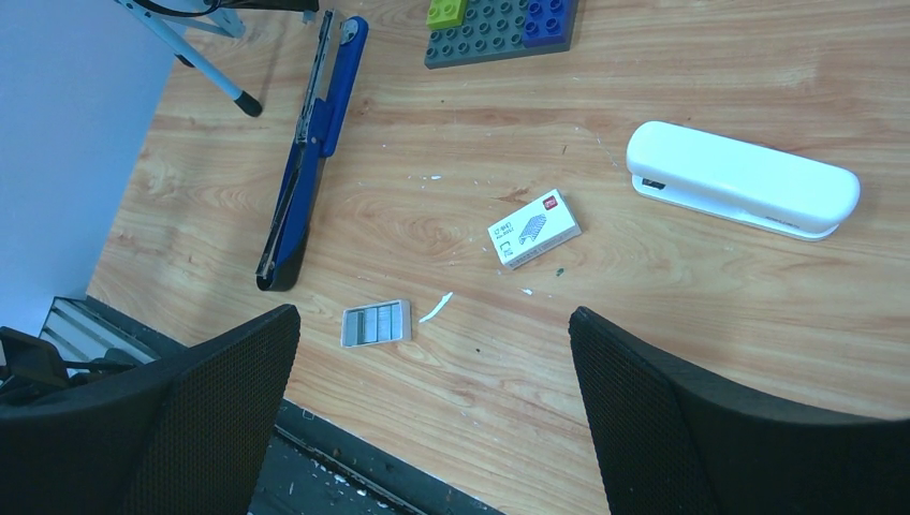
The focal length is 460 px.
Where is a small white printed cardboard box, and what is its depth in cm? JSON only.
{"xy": [541, 224], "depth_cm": 30.0}
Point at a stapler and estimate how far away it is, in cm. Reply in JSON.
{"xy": [342, 32], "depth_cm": 46.3}
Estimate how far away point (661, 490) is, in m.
0.085
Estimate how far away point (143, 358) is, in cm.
51.6
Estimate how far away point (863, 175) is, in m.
0.236
